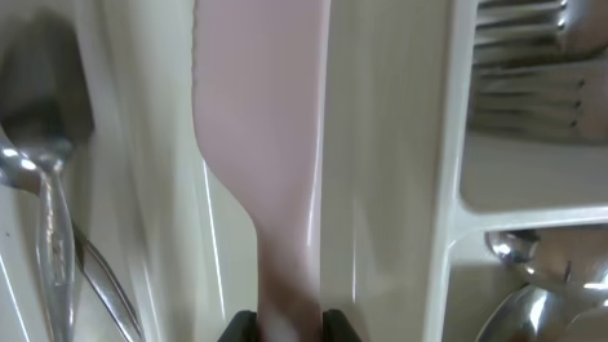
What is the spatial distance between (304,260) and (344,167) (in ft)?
0.240

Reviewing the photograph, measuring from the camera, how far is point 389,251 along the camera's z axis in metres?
0.145

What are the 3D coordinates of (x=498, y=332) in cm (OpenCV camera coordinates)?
(7.6, 6.3, 16.2)

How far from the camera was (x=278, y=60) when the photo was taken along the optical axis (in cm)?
7.1

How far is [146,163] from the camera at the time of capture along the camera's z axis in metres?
0.145

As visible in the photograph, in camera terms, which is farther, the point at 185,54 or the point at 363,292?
the point at 363,292

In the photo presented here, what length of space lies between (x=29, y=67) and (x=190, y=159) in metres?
0.057

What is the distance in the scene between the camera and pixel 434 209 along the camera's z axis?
4.61 inches

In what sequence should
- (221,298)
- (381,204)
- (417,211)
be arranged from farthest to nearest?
(221,298)
(381,204)
(417,211)

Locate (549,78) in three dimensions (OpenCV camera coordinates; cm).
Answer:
(8.1, -3.1, 14.0)

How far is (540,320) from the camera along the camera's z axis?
0.547 ft

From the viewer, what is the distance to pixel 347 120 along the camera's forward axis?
0.146 metres

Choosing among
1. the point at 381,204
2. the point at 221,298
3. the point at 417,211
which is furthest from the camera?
the point at 221,298

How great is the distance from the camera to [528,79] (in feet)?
0.462

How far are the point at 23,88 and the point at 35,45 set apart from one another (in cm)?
1.4

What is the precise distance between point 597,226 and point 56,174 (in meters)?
0.201

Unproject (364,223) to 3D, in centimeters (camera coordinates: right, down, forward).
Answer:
(2.3, 2.0, 15.7)

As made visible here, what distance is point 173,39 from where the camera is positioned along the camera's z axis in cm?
13.2

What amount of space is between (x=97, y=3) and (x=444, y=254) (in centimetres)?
12.8

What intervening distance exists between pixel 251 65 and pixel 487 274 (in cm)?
14.4

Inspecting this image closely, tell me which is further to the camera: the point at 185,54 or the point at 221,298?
the point at 221,298

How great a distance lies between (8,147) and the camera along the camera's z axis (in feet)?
0.415
